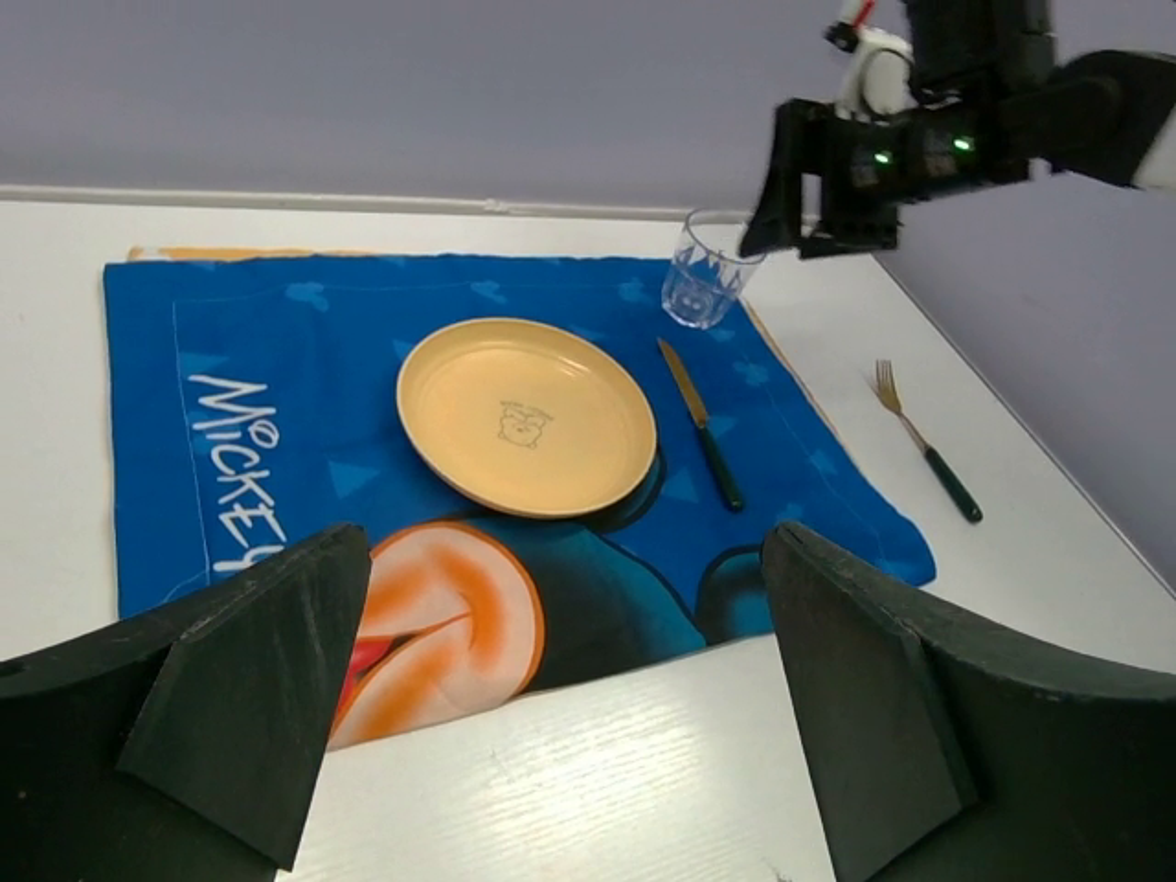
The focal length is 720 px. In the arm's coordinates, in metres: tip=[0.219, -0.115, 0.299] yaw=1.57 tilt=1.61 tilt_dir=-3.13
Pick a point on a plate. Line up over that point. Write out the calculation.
Plate: pixel (528, 421)
Where the gripper would land: (416, 853)
Offset right in the image ≈ 0.039 m
Offset up in the image ≈ 0.301 m
Image right, in the arm's axes = (cos(yaw), sin(yaw)) = (cos(1.57), sin(1.57)) = (0.001, 1.000)
Image up, in the arm's axes = (-sin(yaw), cos(yaw)) = (-1.000, 0.001)
Move = offset right * image right + offset up * image up = 0.039 * (0.001, 1.000) + 0.301 * (-1.000, 0.001) = (-0.301, 0.039) m
Target = tip + move = (0.219, -0.115) + (-0.301, 0.039) = (-0.082, -0.076) m
Length of the move = sqrt((-0.301)^2 + 0.039^2) = 0.304 m
Already lined up (within 0.02 m)? 0.304 >= 0.02, so no
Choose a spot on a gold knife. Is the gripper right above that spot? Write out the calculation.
Gold knife: pixel (724, 478)
Where the gripper would land: (416, 853)
Offset right in the image ≈ 0.202 m
Offset up in the image ≈ 0.281 m
Image right, in the arm's axes = (cos(yaw), sin(yaw)) = (cos(1.57), sin(1.57)) = (0.001, 1.000)
Image up, in the arm's axes = (-sin(yaw), cos(yaw)) = (-1.000, 0.001)
Move = offset right * image right + offset up * image up = 0.202 * (0.001, 1.000) + 0.281 * (-1.000, 0.001) = (-0.281, 0.202) m
Target = tip + move = (0.219, -0.115) + (-0.281, 0.202) = (-0.062, 0.087) m
Length of the move = sqrt((-0.281)^2 + 0.202^2) = 0.346 m
Lined up (within 0.02 m)? 0.346 >= 0.02, so no
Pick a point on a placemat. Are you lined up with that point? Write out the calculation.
Placemat: pixel (260, 436)
Where the gripper would land: (416, 853)
Offset right in the image ≈ -0.142 m
Offset up in the image ≈ 0.240 m
Image right, in the arm's axes = (cos(yaw), sin(yaw)) = (cos(1.57), sin(1.57)) = (0.001, 1.000)
Image up, in the arm's axes = (-sin(yaw), cos(yaw)) = (-1.000, 0.001)
Move = offset right * image right + offset up * image up = -0.142 * (0.001, 1.000) + 0.240 * (-1.000, 0.001) = (-0.240, -0.142) m
Target = tip + move = (0.219, -0.115) + (-0.240, -0.142) = (-0.021, -0.257) m
Length of the move = sqrt((-0.240)^2 + (-0.142)^2) = 0.279 m
Lined up (within 0.02 m)? 0.279 >= 0.02, so no
